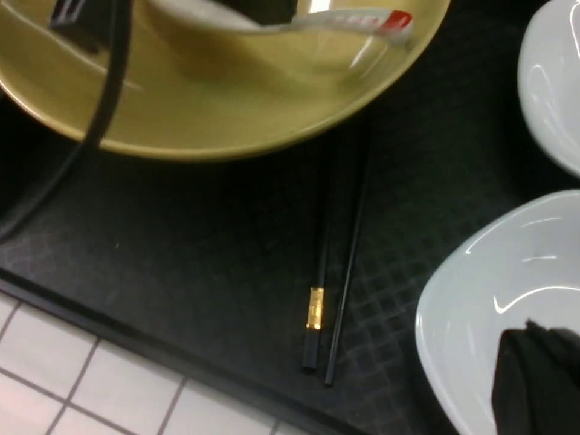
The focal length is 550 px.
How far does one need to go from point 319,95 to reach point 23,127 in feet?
0.552

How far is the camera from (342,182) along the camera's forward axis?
0.300m

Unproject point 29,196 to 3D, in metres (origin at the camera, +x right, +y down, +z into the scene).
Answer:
(-0.145, -0.012, 0.322)

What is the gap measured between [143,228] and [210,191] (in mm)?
41

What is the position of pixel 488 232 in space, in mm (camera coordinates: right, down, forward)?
(92, 7, 247)

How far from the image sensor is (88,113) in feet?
0.827

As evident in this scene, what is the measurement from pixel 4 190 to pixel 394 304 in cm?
22.5

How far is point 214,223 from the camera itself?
0.981 feet

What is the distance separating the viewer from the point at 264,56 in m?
0.330

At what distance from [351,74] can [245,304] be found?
0.134 meters

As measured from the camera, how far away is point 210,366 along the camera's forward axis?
0.865 ft

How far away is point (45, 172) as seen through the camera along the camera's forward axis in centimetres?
32.8

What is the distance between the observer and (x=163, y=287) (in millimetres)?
286

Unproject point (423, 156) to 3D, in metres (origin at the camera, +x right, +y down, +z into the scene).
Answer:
(0.074, -0.034, 0.301)

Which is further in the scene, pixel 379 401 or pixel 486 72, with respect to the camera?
pixel 486 72

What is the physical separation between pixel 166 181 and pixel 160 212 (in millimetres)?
20

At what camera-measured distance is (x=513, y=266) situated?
0.250m

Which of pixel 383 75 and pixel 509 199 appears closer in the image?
pixel 383 75

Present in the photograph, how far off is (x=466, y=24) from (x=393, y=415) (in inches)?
9.45

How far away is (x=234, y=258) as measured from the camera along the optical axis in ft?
0.944
